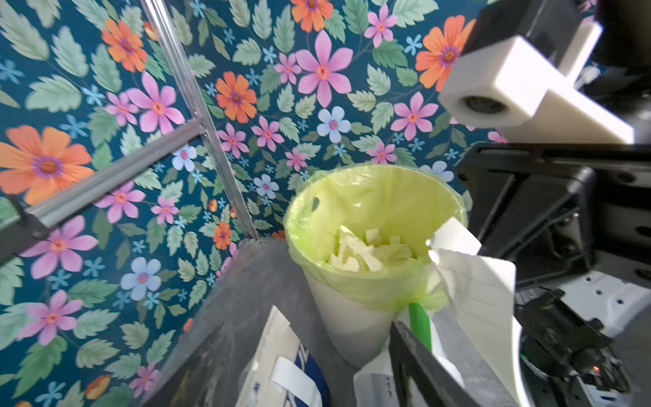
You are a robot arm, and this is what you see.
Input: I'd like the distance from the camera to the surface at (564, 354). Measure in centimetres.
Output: 32.4 centimetres.
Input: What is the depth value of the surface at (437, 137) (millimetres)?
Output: 541 millimetres.
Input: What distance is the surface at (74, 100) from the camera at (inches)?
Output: 15.7 inches.
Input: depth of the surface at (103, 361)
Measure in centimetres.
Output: 44.6 centimetres.
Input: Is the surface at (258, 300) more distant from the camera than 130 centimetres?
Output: No.
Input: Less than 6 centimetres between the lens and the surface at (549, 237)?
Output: No.
